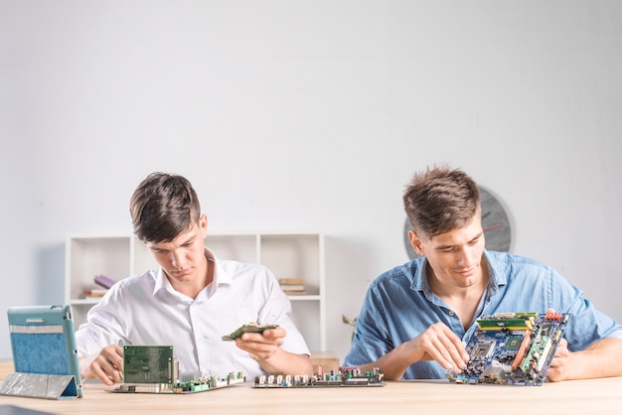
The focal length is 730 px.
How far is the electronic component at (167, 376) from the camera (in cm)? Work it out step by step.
Edges: (122, 370), (242, 373)
Real size: about 28.7 cm
Size in the image = sqrt((242 - 122)^2 + (373 - 370)^2) = 120 px
Distance = focal length * real size / size in the image = 730 * 28.7 / 120 = 174.6 cm
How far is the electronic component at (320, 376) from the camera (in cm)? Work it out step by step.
Edges: (255, 378), (383, 376)
Real size: about 31.3 cm
Size in the image = sqrt((383 - 255)^2 + (378 - 376)^2) = 128 px
Distance = focal length * real size / size in the image = 730 * 31.3 / 128 = 178.5 cm
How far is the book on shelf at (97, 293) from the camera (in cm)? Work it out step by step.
Edges: (83, 292), (106, 292)
Real size: about 13.1 cm
Size in the image = 106 - 83 = 23 px
Distance = focal length * real size / size in the image = 730 * 13.1 / 23 = 415.8 cm
